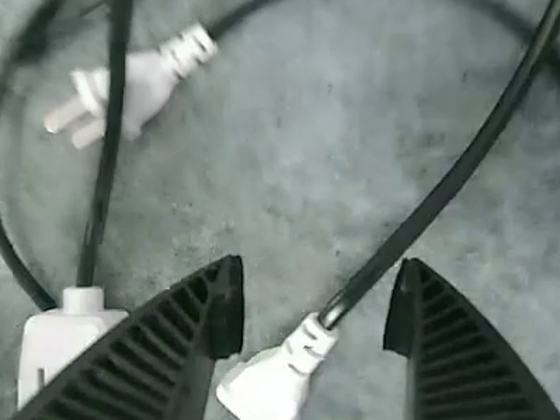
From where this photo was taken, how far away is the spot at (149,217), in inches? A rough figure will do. About 8 in
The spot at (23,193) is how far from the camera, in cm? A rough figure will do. About 21 cm
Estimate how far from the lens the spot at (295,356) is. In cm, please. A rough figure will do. About 17 cm
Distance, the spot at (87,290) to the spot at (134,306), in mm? About 15 mm
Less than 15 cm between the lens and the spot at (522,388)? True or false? True
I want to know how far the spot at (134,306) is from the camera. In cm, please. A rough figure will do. About 20 cm
